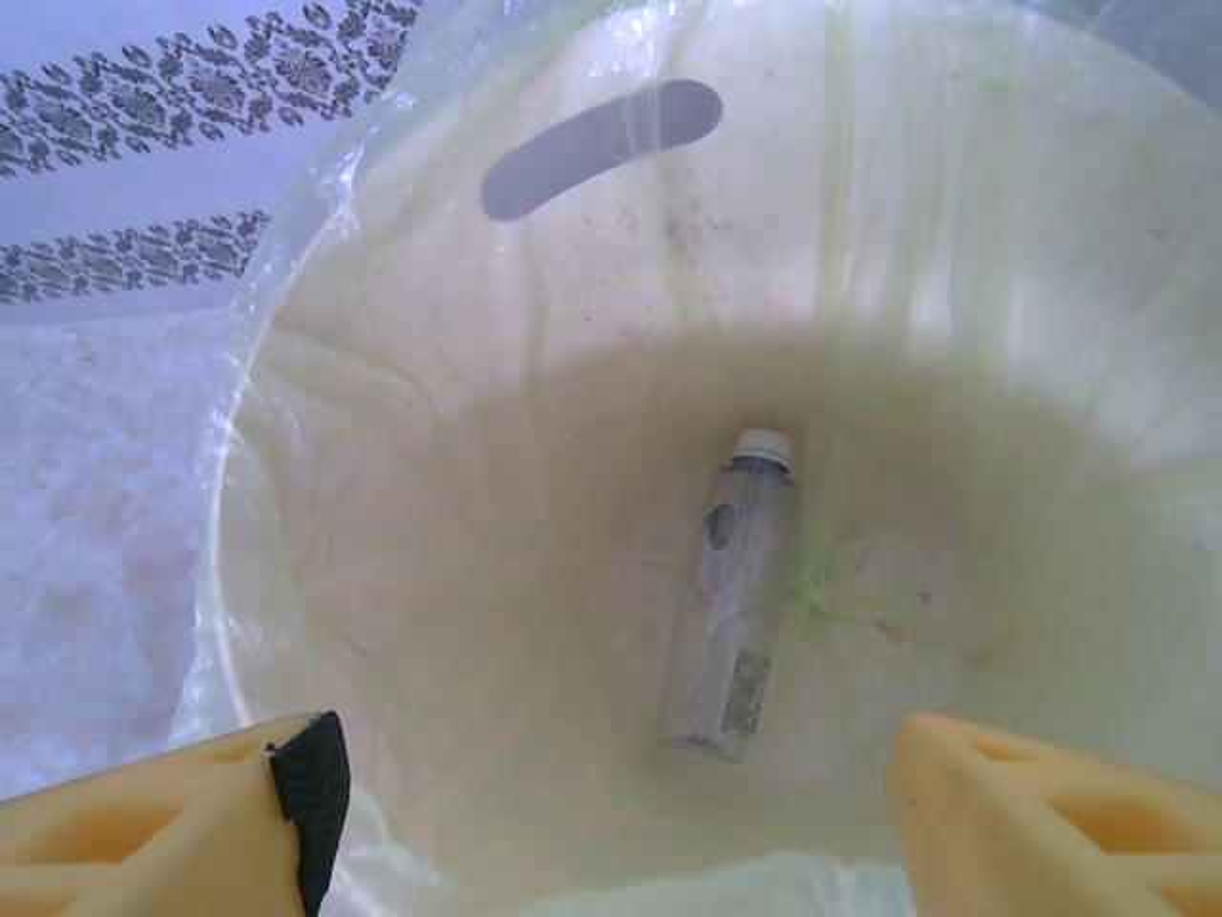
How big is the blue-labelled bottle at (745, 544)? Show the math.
Actual span ≈ 18.2 cm
Edge pixels: (698, 750), (772, 432)
Apparent span = √((772 − 698)² + (750 − 432)²) = 326 px
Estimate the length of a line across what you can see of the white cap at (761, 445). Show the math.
Actual span ≈ 3.1 cm
Edge pixels: (737, 440), (789, 452)
Apparent span = √((789 − 737)² + (452 − 440)²) = 53 px
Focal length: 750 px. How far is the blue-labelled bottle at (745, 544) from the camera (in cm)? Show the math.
Depth = focal length × actual span / apparent span = 750 × 18.2 / 326 = 41.9 cm
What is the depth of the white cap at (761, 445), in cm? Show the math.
Depth = focal length × actual span / apparent span = 750 × 3.1 / 53 = 43.9 cm
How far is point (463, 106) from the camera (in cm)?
23.1
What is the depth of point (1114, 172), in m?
0.189
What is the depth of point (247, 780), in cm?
7.2
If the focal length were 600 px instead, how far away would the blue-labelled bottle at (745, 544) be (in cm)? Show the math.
Depth = focal length × actual span / apparent span = 600 × 18.2 / 326 = 33.5 cm
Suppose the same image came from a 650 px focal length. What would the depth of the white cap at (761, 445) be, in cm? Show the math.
Depth = focal length × actual span / apparent span = 650 × 3.1 / 53 = 38.0 cm
